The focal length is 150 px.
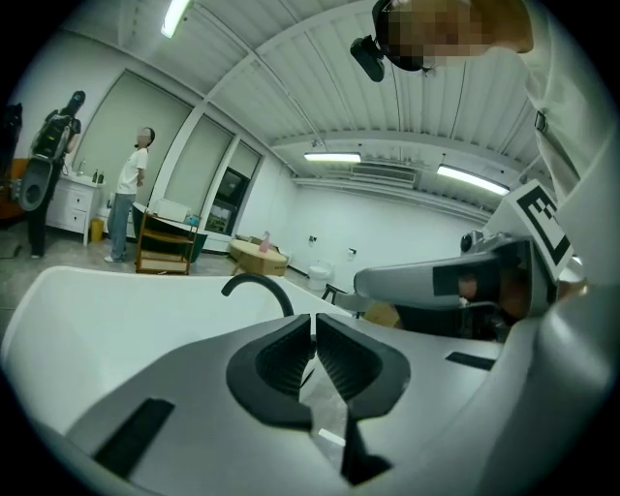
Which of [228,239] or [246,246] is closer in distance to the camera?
[246,246]

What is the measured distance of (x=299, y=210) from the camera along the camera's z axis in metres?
4.06

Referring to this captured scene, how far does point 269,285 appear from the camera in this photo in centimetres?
31.0

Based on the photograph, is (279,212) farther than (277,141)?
Yes

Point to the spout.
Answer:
(274, 285)

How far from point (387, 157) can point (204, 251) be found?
391.9 cm

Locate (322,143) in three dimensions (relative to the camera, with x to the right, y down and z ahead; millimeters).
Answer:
(175, -1770, 2199)

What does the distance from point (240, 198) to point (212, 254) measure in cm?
139.0

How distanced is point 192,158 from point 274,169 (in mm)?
1903

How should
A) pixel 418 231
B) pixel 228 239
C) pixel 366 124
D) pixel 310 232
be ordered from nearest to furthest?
1. pixel 366 124
2. pixel 418 231
3. pixel 228 239
4. pixel 310 232

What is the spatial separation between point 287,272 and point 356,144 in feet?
9.97

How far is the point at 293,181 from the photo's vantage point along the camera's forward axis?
4.01 m

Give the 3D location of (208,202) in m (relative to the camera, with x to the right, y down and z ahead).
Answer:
(-1.938, -0.831, 2.360)

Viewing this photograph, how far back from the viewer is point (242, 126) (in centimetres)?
214.5

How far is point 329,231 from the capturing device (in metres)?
3.56

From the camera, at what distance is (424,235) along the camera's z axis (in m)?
2.56

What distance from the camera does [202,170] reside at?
2148mm

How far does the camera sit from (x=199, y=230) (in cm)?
222.9
